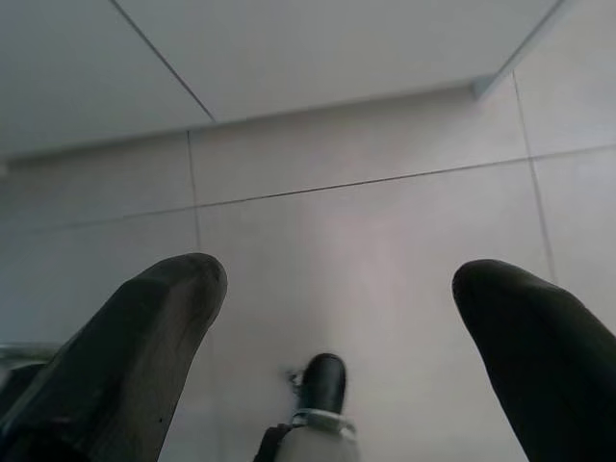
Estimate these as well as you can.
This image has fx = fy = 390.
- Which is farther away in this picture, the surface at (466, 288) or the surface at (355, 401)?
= surface at (355, 401)
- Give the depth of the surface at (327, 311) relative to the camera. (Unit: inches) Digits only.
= 24.7
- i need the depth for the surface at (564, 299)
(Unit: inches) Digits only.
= 2.8
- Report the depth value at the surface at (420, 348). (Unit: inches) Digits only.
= 24.1
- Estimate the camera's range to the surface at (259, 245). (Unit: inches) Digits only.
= 25.7
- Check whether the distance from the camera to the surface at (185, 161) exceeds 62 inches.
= No.
